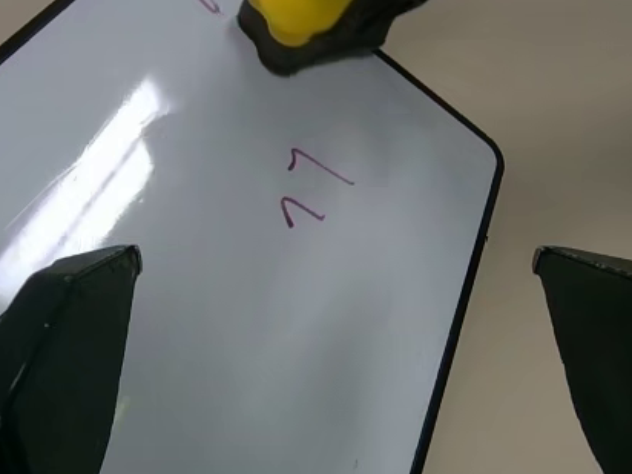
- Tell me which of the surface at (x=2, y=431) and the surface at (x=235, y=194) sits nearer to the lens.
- The surface at (x=2, y=431)
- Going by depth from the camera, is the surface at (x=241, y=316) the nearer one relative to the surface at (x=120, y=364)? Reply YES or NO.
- NO
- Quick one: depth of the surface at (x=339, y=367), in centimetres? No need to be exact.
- About 21 cm
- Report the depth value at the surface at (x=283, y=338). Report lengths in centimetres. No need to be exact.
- About 21 cm
